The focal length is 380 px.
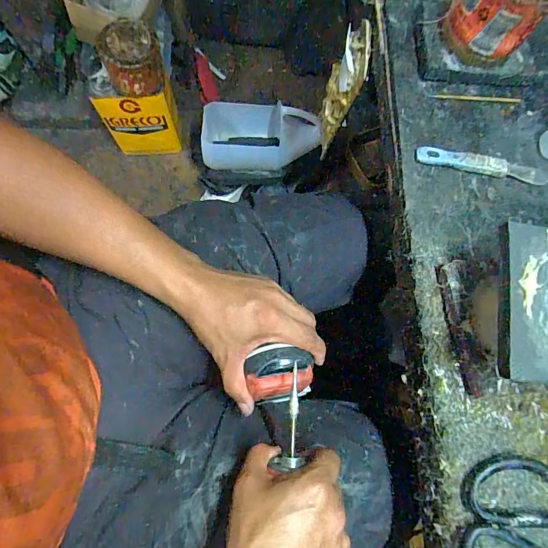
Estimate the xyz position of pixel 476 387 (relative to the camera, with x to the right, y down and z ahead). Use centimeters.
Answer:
(16.6, 9.4, 31.5)

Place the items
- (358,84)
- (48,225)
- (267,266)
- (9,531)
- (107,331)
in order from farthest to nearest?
1. (358,84)
2. (267,266)
3. (107,331)
4. (48,225)
5. (9,531)

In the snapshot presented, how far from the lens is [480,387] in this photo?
0.314m

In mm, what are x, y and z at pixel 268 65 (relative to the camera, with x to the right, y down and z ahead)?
(-17, -591, 1090)

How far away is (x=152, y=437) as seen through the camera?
35.2 cm

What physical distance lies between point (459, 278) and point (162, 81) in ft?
2.261

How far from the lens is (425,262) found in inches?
13.98

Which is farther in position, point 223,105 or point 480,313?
point 223,105

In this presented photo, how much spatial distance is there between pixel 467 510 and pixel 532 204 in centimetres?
29.1

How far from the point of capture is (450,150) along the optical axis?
1.260 ft

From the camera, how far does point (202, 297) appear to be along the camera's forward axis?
1.117ft

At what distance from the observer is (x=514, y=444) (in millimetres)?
313

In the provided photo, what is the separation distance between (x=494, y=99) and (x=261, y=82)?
864mm

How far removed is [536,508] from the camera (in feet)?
0.988

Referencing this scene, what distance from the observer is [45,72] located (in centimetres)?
89.0

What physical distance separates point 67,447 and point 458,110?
473mm

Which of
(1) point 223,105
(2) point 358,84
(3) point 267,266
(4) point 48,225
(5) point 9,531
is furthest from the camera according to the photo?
(1) point 223,105

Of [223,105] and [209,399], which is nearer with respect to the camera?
[209,399]

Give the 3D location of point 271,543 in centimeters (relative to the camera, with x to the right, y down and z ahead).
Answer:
(-0.2, 18.9, 26.9)

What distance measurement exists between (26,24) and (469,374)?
1.041 metres

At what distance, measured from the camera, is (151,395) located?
36.8 cm

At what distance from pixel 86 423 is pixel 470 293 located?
1.098 feet

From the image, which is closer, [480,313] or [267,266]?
[480,313]
